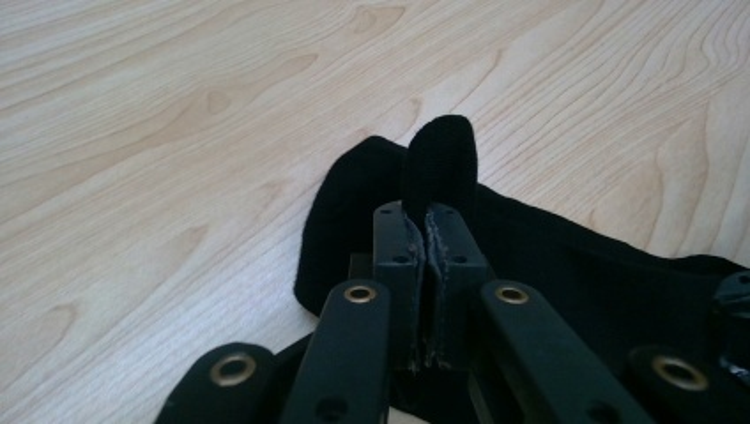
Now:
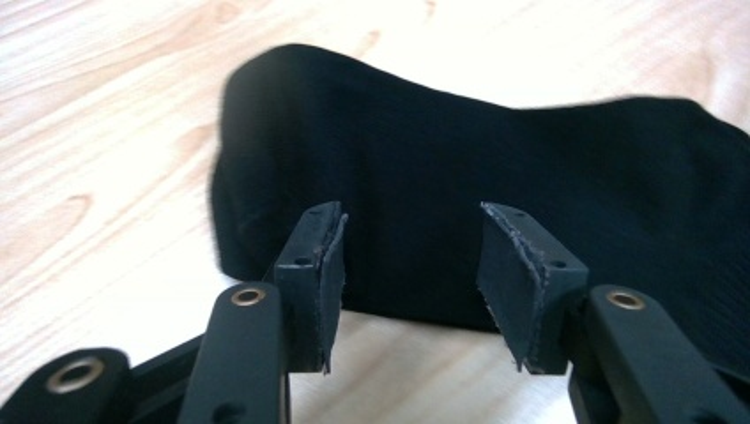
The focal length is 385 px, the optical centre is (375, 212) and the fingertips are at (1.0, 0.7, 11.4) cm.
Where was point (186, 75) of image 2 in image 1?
[177, 170]
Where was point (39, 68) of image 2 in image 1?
[19, 156]
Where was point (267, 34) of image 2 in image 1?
[259, 127]
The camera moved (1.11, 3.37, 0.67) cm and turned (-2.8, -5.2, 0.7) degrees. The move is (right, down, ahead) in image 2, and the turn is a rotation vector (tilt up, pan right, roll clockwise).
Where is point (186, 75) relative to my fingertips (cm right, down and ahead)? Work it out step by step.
Same point in image 1: (177, 170)
Lens distortion: small
Without the rotation = (177, 170) rotated by (2.8, 5.2, -0.7) degrees = (218, 155)
Disparity in y = 155 - 75 = 80 px
Pixels from centre = 155 - 212 = -57 px
Depth = (focal length * move down - pixels from centre * move ahead) / disparity = (385 * 3.37 - (-57) * 0.67) / 80 = (1297.45 - (-38.19)) / 80 = 1335.64 / 80 = 16.7 cm
Right of the camera = (x - centre x) * depth / focal length = (186 - 375) * 16.7 / 385 = -8.2 cm
Down from the camera = (y - centre y) * depth / focal length = (75 - 212) * 16.7 / 385 = -5.9 cm
Offset = (right, down, depth) - fingertips = (-8.2, -5.9, 16.7) - (1.0, 0.7, 11.4) = (-9.2, -6.6, 5.3) cm
Between the fingers? no
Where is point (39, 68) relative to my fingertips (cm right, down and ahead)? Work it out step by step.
Same point in image 1: (19, 156)
Lens distortion: small
Without the rotation = (19, 156) rotated by (2.8, 5.2, -0.7) degrees = (76, 145)
Disparity in y = 145 - 68 = 77 px
Pixels from centre = 145 - 212 = -67 px
Depth = (focal length * move down - pixels from centre * move ahead) / disparity = (385 * 3.37 - (-67) * 0.67) / 77 = (1297.45 - (-44.89)) / 77 = 1342.34 / 77 = 17.4 cm
Right of the camera = (x - centre x) * depth / focal length = (39 - 375) * 17.4 / 385 = -15.2 cm
Down from the camera = (y - centre y) * depth / focal length = (68 - 212) * 17.4 / 385 = -6.5 cm
Offset = (right, down, depth) - fingertips = (-15.2, -6.5, 17.4) - (1.0, 0.7, 11.4) = (-16.2, -7.2, 6.0) cm
Between the fingers? no
